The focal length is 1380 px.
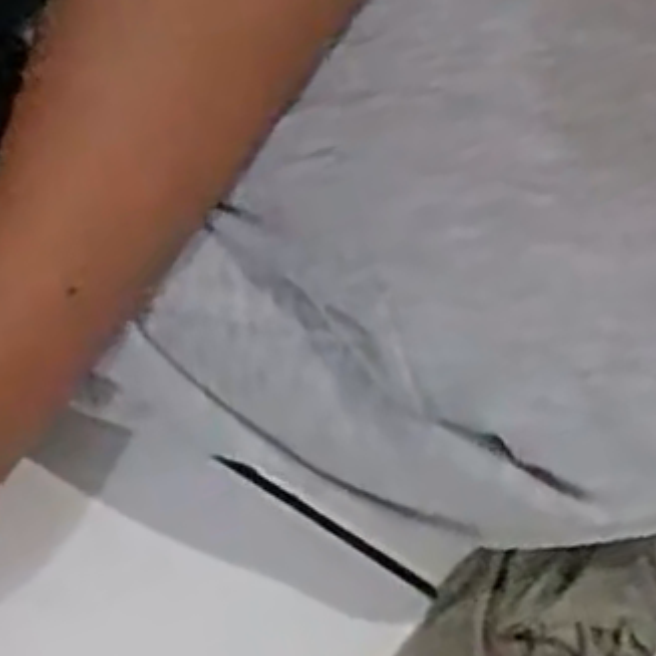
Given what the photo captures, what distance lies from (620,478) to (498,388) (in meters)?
0.037

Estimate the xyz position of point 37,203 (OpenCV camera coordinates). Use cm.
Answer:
(-7.2, -3.1, 33.8)

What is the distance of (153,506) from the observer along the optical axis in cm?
46.2

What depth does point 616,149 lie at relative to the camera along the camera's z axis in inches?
13.04

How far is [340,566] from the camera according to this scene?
0.461m

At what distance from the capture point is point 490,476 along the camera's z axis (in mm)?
352

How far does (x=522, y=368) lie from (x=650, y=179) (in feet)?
0.177

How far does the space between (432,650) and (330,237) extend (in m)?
0.162

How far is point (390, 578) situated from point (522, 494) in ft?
0.403

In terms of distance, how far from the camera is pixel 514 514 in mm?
367

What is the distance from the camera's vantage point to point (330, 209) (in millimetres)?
343

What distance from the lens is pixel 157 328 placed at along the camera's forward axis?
379 millimetres

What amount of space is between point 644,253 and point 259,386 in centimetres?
10.7

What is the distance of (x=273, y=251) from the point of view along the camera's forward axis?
0.361 meters

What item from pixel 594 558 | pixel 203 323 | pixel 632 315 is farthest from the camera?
pixel 594 558

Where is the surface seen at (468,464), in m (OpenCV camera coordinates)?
(0.035, 0.034, 0.351)

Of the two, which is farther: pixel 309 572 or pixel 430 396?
pixel 309 572

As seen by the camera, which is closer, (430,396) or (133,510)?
(430,396)

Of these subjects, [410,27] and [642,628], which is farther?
[642,628]

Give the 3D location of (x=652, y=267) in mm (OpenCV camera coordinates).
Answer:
(76, -14, 328)

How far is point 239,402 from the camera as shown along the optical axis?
375 mm

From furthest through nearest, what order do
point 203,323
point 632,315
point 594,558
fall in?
point 594,558 > point 203,323 > point 632,315

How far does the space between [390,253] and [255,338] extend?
0.052 meters
